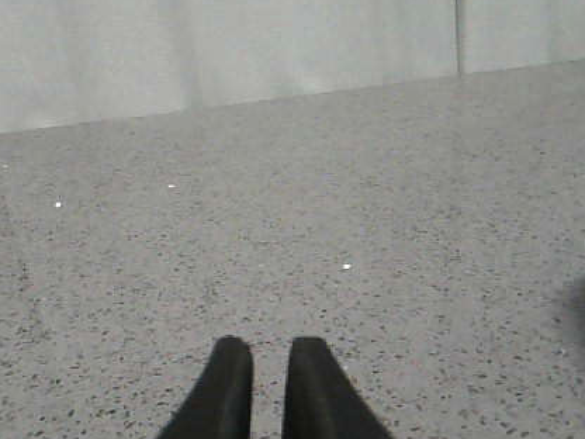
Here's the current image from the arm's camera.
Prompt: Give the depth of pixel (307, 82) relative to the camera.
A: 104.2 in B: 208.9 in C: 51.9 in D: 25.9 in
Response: D

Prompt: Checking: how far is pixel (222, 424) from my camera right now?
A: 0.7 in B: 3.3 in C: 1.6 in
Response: B

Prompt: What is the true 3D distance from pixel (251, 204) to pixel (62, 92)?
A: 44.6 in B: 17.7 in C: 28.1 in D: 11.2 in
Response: D

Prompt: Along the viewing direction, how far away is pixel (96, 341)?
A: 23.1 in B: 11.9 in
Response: B

